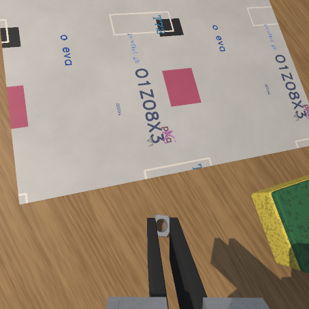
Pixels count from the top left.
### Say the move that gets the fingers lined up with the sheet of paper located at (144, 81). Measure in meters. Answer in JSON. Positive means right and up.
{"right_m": -0.01, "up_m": 0.09}

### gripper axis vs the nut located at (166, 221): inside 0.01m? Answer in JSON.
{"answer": false}

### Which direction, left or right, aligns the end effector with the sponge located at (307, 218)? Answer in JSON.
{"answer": "right"}

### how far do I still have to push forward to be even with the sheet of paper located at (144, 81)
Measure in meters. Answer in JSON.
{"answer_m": 0.12}

